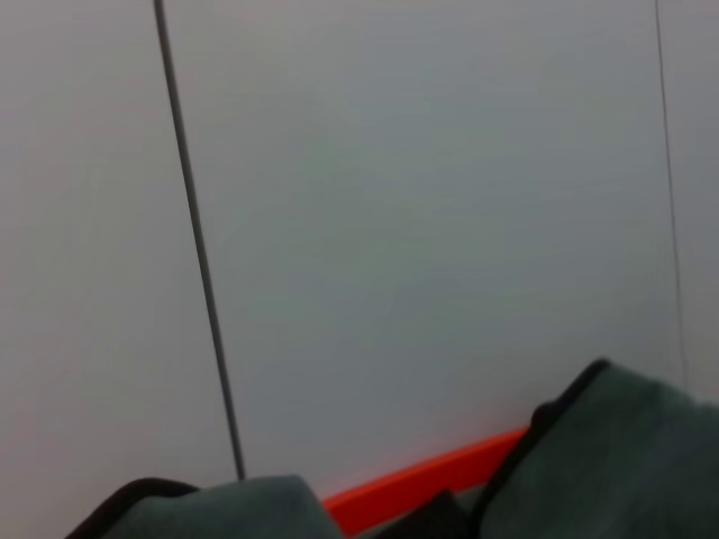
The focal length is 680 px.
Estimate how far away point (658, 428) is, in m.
0.38
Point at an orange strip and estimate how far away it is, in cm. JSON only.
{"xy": [385, 499], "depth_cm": 40.9}
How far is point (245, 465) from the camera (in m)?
0.37
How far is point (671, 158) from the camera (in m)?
0.55
